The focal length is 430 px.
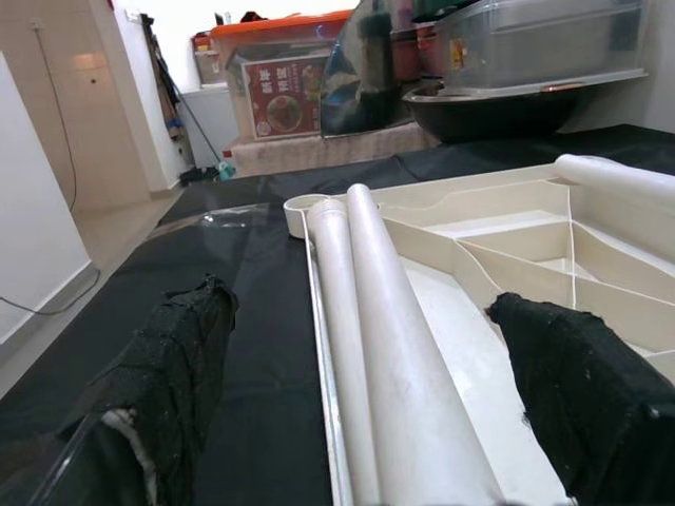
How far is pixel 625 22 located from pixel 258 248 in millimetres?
689

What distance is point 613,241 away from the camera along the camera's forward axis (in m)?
0.388

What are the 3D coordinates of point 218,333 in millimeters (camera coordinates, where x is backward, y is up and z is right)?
(-93, -17, -27)

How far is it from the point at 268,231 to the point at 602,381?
0.466 m

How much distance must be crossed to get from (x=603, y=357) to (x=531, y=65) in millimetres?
782

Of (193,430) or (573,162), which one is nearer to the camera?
(193,430)

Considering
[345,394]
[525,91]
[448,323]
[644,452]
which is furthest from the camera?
[525,91]

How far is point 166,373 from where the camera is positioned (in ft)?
0.225

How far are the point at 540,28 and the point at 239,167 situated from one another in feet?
2.442

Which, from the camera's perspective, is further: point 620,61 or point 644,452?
point 620,61

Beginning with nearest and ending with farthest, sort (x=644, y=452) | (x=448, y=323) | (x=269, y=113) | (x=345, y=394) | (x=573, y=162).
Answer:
1. (x=644, y=452)
2. (x=345, y=394)
3. (x=448, y=323)
4. (x=573, y=162)
5. (x=269, y=113)

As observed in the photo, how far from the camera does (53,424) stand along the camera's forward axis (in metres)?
0.265

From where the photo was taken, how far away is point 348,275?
0.987 ft

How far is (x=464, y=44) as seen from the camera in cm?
79.9

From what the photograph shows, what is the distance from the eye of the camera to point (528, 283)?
1.009ft

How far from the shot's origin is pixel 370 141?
43.62 inches

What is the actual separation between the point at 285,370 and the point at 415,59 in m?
1.050

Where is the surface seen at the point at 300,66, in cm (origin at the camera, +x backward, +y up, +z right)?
(-105.9, 45.8, -10.4)

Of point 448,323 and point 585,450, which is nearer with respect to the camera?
point 585,450

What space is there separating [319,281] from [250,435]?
128 millimetres

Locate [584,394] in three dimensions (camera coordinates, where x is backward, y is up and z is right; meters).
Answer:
(-0.072, -0.023, 0.040)

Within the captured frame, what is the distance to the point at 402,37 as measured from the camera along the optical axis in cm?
109.7

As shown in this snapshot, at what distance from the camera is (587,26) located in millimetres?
693
